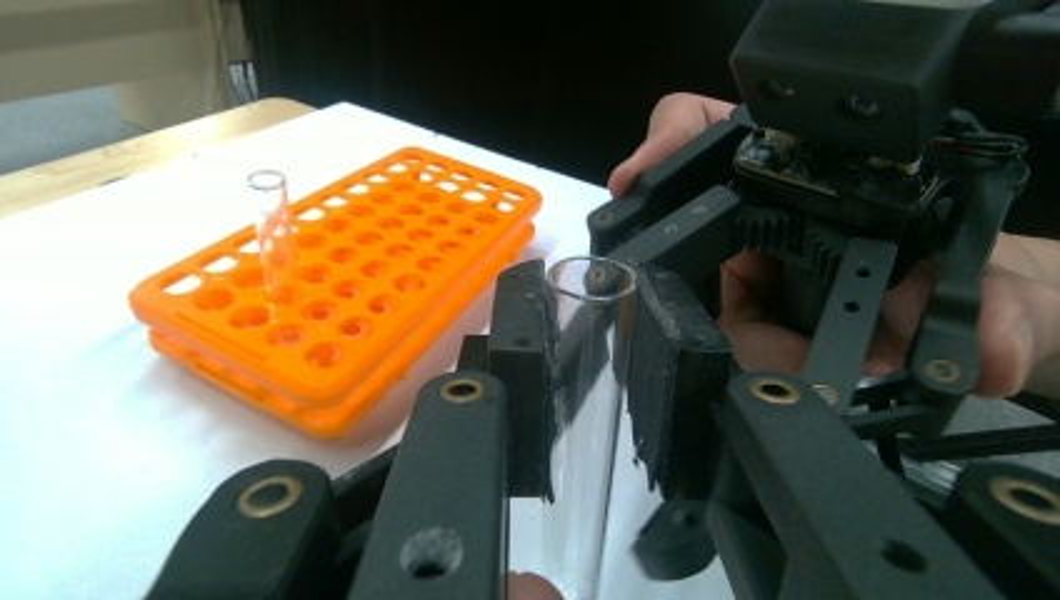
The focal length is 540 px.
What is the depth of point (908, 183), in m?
0.136
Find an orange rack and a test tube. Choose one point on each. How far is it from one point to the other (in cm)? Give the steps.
Orange rack: at (413, 231), depth: about 33.7 cm
Test tube: at (273, 223), depth: about 23.7 cm
Offset across the image: about 4.2 cm
Depth offset = 33.7 - 23.7 = 10.0 cm
Straight-line distance = sqrt(offset across the image^2 + depth offset^2) = sqrt(4.2^2 + 10.0^2) = 10.8 cm
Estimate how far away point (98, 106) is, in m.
1.942
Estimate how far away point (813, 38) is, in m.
0.128
